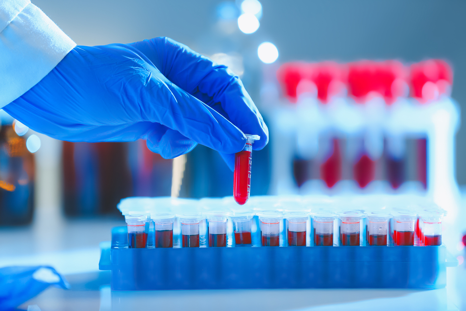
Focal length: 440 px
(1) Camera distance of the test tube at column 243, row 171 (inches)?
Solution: approximately 10.5in
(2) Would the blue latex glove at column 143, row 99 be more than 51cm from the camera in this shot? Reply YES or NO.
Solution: NO
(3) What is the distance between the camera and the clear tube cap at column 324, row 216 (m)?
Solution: approximately 0.272m
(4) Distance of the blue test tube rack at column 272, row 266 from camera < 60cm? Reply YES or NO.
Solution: YES
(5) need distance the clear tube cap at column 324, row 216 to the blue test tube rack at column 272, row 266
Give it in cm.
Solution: approximately 4.4cm
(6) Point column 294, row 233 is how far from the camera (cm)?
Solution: approximately 27.2cm
